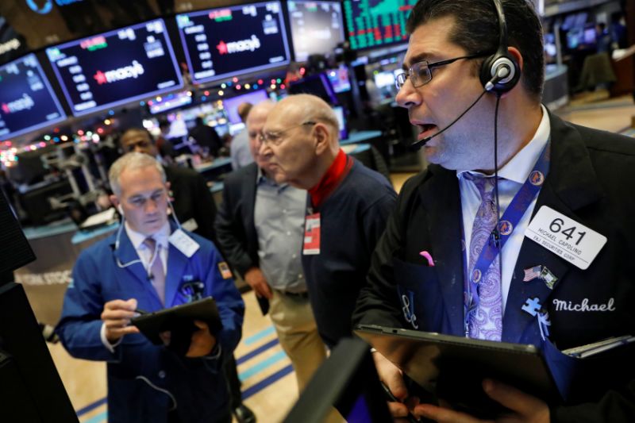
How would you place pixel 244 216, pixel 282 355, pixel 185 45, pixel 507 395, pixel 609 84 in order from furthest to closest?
pixel 609 84, pixel 185 45, pixel 282 355, pixel 244 216, pixel 507 395

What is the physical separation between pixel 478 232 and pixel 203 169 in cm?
532

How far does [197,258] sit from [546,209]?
1.41 metres

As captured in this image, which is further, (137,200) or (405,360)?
(137,200)

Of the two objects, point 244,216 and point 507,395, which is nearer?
point 507,395

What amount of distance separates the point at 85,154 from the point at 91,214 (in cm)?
69

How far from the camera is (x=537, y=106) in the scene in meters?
1.08

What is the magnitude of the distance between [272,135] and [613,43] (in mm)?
14180

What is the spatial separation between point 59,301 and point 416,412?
5.05 meters

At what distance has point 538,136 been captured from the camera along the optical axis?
1.02 metres

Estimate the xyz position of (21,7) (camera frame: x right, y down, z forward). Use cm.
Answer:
(-276, -190, 371)

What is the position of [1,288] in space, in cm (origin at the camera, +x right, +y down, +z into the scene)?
(-42, 10, 53)

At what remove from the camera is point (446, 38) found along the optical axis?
1024 mm

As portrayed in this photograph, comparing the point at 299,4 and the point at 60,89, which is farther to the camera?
the point at 299,4

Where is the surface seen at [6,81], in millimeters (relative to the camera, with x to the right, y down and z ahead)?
(-3076, -1289, 3949)

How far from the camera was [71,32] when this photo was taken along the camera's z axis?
3.83m

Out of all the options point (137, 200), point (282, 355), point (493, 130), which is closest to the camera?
point (493, 130)

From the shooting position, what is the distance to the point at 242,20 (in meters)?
4.47

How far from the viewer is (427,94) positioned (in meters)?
1.07

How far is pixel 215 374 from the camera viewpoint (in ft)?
5.76

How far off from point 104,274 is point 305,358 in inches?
52.0

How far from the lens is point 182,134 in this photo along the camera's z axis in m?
8.74

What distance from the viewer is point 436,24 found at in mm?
1052
